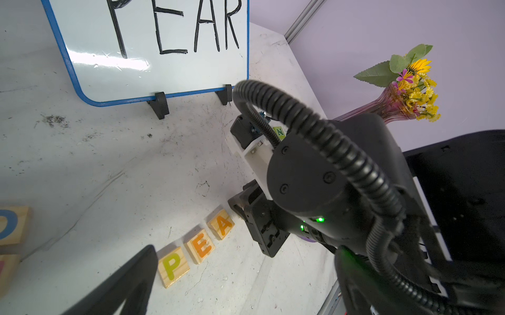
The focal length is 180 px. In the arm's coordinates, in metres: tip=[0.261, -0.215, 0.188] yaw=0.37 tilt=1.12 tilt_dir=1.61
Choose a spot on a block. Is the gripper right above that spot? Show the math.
Block: pixel (172, 265)
Spot straight below the gripper: (174, 263)
Offset right in the image ≈ -0.002 m
Offset up in the image ≈ -0.002 m
Image right, in the arm's axes = (cos(yaw), sin(yaw)) = (cos(0.37), sin(0.37)) = (0.932, 0.362)
Image up, in the arm's axes = (-sin(yaw), cos(yaw)) = (-0.362, 0.932)
Move = offset right · image right + offset up · image up = -0.002 · (0.932, 0.362) + (-0.002) · (-0.362, 0.932) = (-0.001, -0.003) m
Target = tip + move = (0.261, -0.215) + (-0.001, -0.003) = (0.260, -0.218) m
Length of the move = √((-0.001)² + (-0.003)²) = 0.003 m
Lined up (within 0.02 m)? 0.003 < 0.02, so yes
